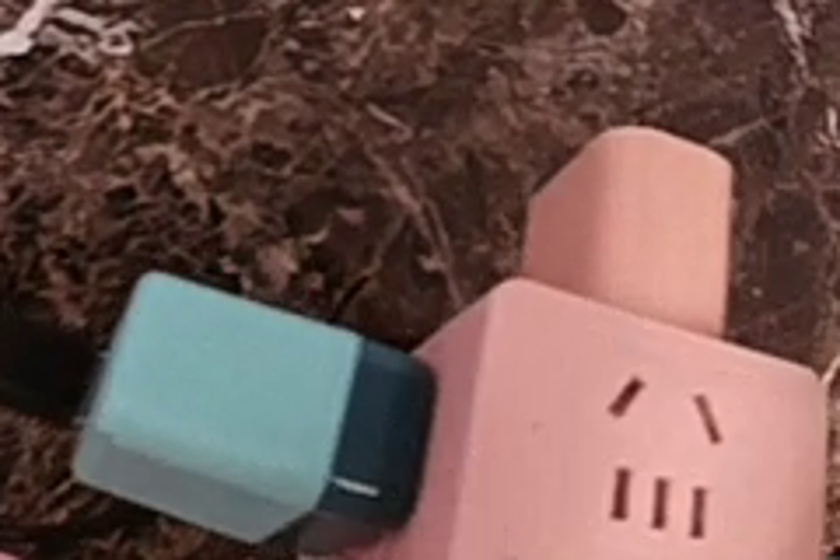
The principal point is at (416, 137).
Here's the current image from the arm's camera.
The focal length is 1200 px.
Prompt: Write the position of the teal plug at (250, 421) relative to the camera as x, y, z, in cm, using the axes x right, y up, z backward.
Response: -2.2, -3.8, -15.6

